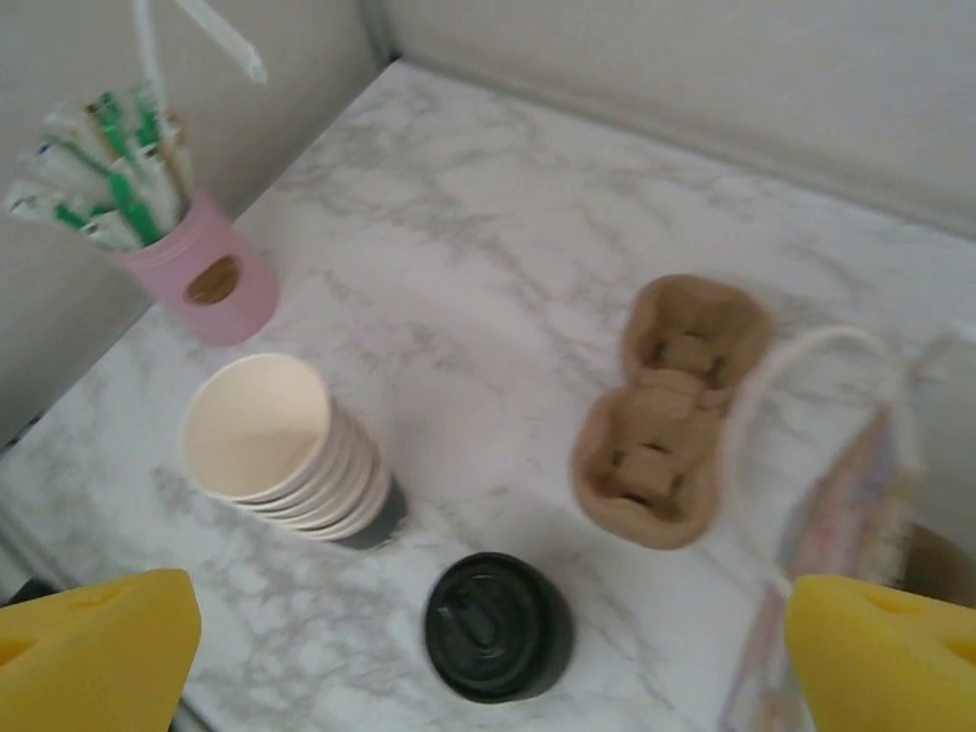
> How far does the hand have to reach forward to get level with the brown two-hole cup carrier (metres)? Just the number.
0.319
> The brown two-hole cup carrier: left or right of the hand?
right
